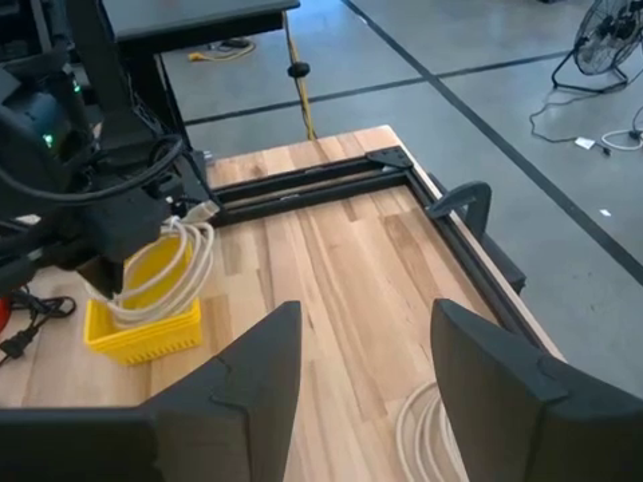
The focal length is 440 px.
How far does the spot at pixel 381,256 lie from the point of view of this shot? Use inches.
about 22.7 inches
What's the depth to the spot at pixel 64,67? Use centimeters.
about 28.2 centimeters
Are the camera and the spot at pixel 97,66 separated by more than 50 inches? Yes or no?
no
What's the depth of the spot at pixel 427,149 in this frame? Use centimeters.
about 229.6 centimeters
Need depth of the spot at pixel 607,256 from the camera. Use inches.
about 65.2 inches
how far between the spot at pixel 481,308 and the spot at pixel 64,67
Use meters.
about 0.459 meters
